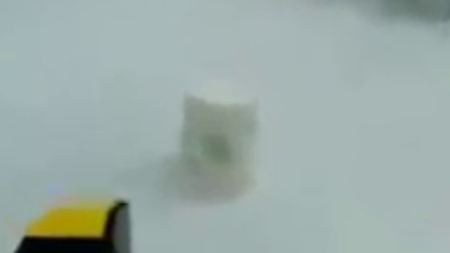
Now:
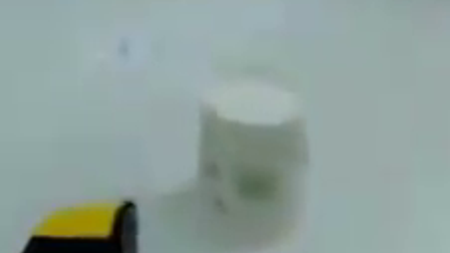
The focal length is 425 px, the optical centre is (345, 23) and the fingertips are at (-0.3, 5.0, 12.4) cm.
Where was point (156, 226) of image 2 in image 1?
[149, 223]
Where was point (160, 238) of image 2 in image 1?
[152, 235]
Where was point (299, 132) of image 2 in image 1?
[276, 144]
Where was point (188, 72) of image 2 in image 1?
[176, 84]
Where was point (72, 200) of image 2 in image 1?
[66, 198]
